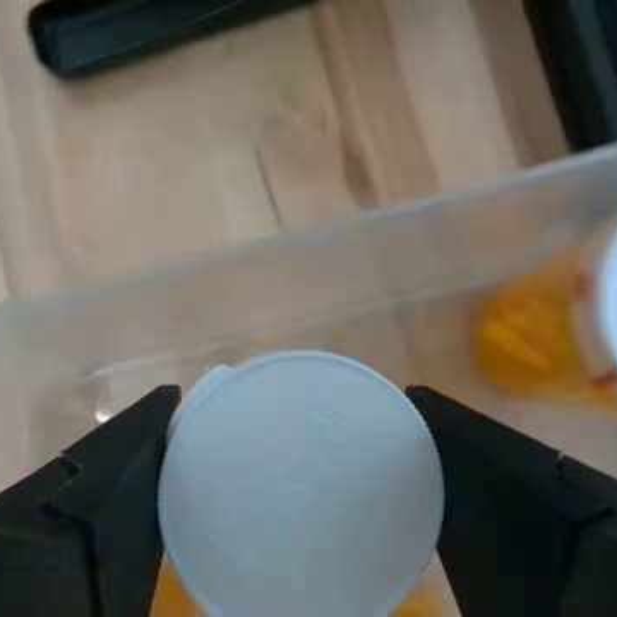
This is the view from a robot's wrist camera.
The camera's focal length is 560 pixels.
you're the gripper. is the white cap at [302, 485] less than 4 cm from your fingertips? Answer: Yes.
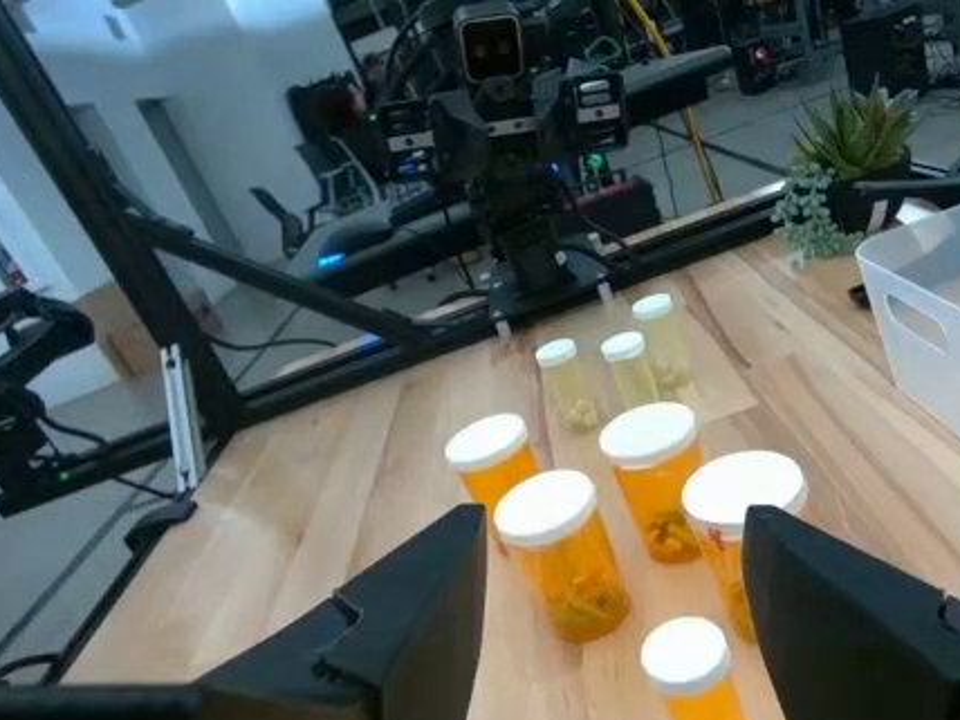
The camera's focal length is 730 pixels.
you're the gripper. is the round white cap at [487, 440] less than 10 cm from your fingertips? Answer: No.
